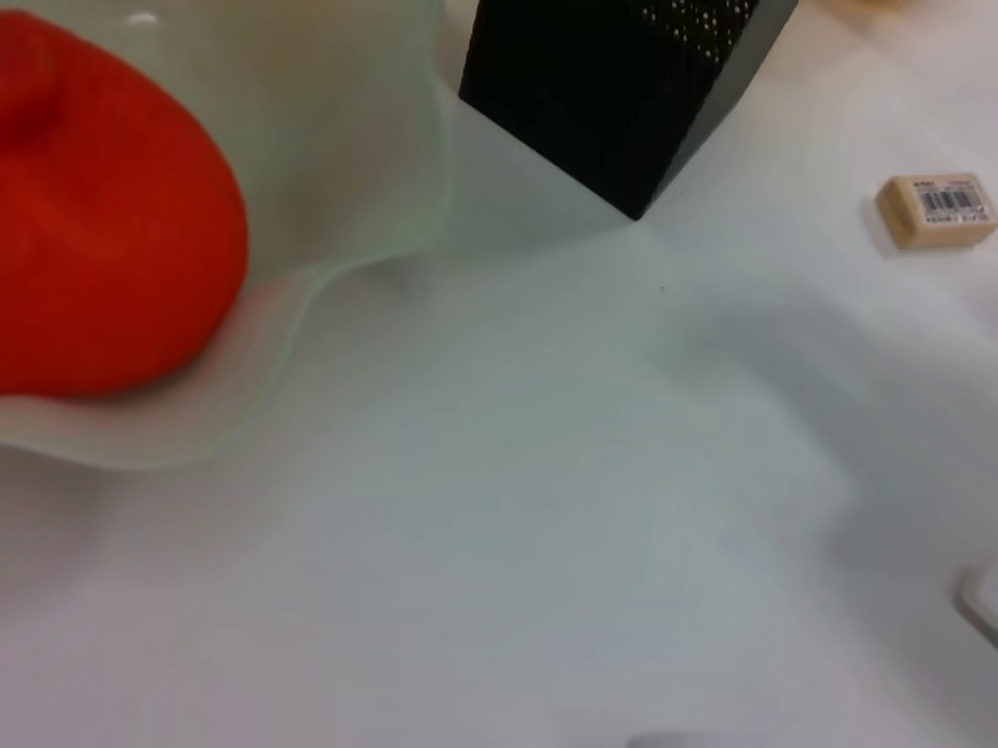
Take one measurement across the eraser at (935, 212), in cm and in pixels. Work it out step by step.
Real size: about 2.4 cm
Edge pixels: (934, 175), (936, 250)
Size in the image = sqrt((936 - 934)^2 + (250 - 175)^2) = 75 px
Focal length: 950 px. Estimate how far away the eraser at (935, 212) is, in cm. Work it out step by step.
Distance = focal length * real size / size in the image = 950 * 2.4 / 75 = 30.4 cm
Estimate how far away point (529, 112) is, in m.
0.286
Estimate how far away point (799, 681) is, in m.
0.237
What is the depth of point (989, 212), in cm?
30.6
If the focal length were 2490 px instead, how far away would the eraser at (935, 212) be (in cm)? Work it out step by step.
Distance = focal length * real size / size in the image = 2490 * 2.4 / 75 = 79.7 cm
